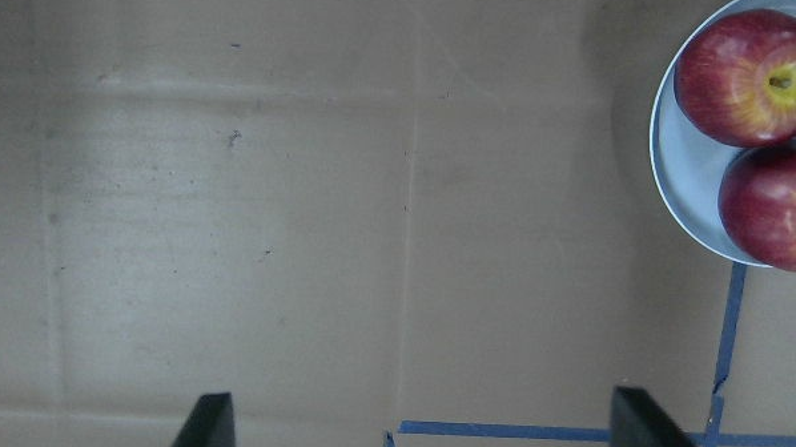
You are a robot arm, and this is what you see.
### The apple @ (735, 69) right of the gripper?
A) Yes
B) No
A

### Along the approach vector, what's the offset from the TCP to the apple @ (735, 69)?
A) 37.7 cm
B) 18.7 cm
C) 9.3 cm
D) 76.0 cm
B

